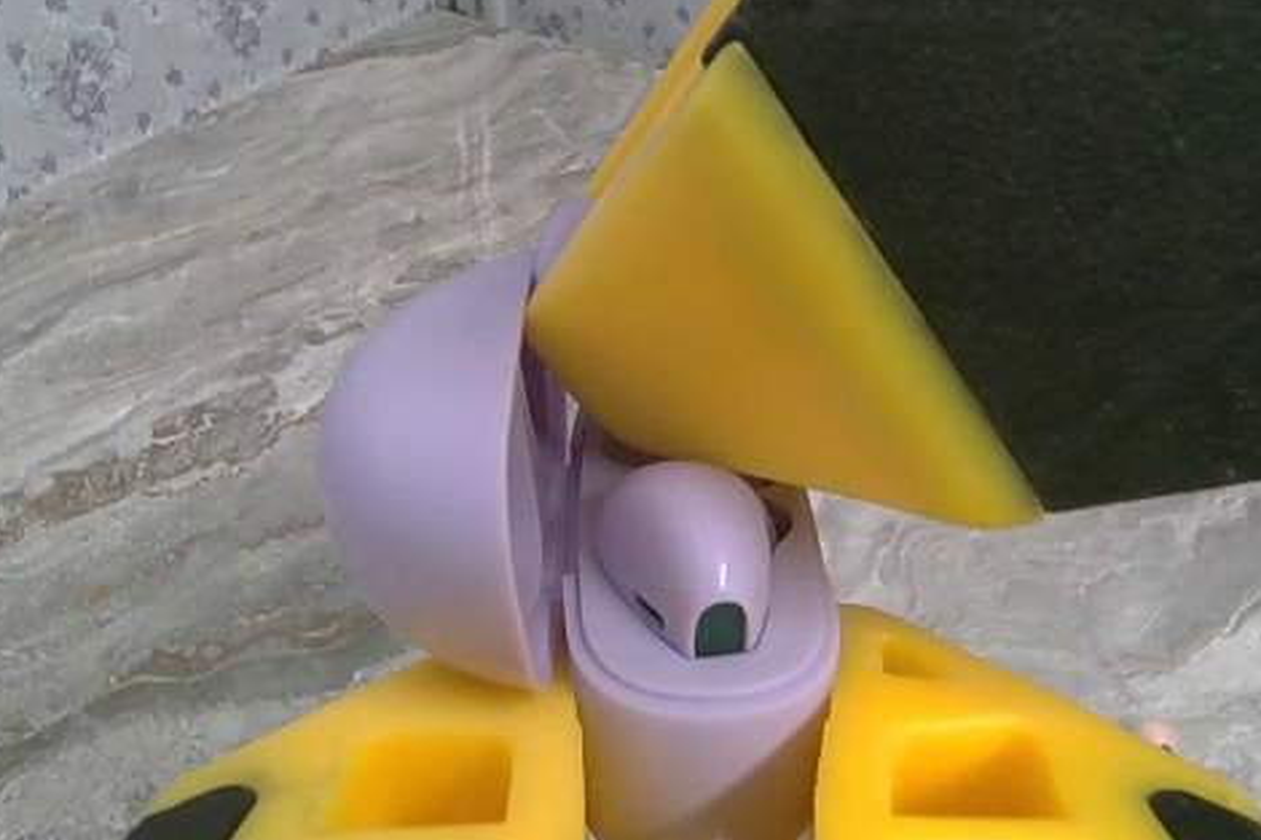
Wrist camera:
Question: To help someone find the lilac earbud at (682, 527), should I tell them to look left of the lid in the image?
Answer: No.

Question: Which way should I push the lid to get it closer to the lilac earbud at (682, 527): right or left, from the camera's view?
Answer: Right.

